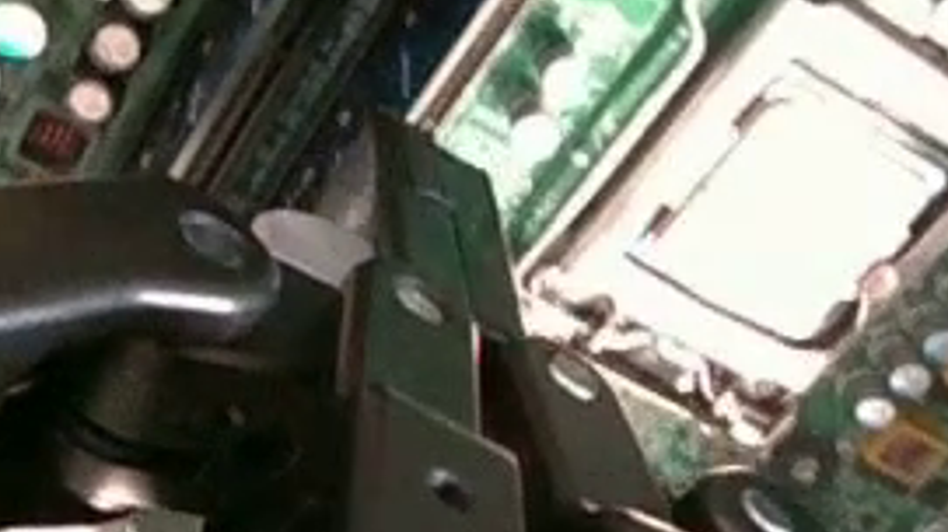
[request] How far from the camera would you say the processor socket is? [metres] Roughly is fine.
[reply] 0.19 m
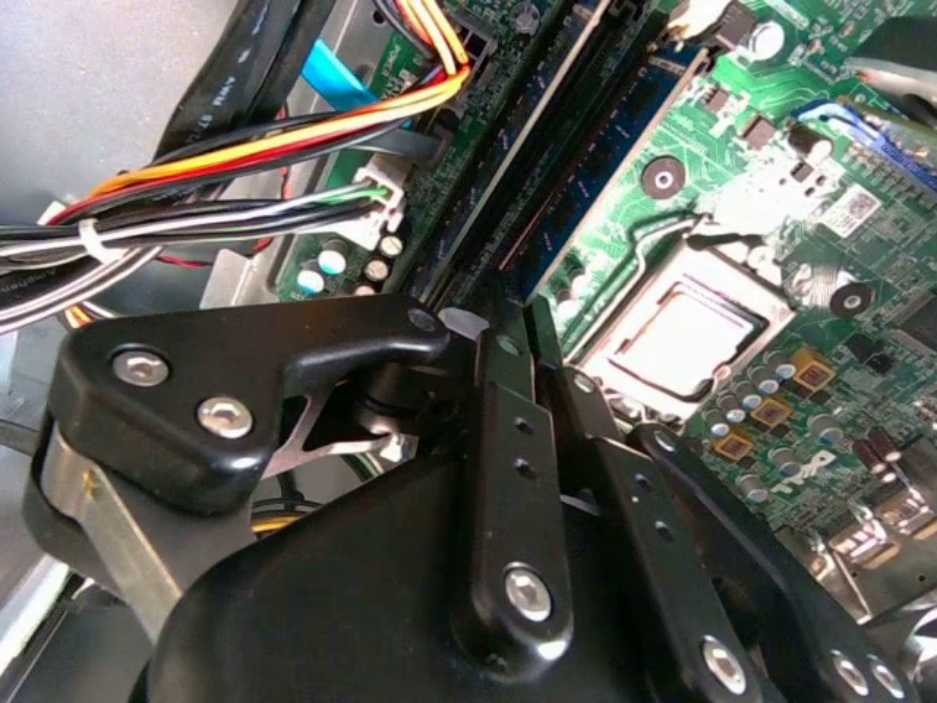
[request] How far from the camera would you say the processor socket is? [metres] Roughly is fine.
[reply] 0.18 m
